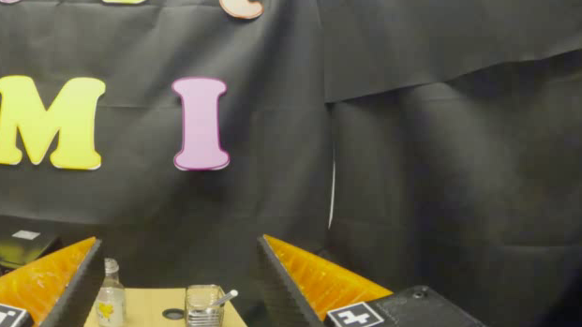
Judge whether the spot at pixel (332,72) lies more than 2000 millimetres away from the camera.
no
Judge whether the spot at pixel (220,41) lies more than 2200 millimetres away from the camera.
no
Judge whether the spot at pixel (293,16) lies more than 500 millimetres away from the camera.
yes
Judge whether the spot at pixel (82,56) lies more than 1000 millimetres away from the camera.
no
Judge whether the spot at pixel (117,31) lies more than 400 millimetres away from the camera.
yes
